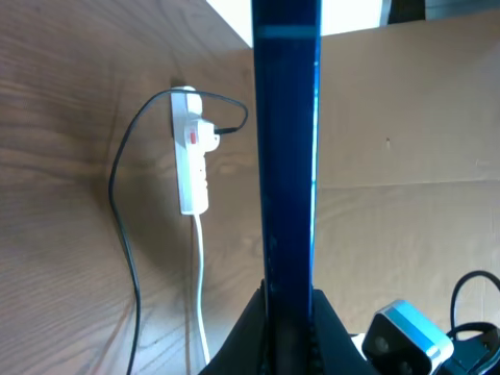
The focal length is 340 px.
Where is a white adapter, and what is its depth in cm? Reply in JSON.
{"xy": [196, 136], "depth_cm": 52.1}
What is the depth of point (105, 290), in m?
0.384
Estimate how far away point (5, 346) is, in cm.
27.4
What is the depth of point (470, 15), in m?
0.809
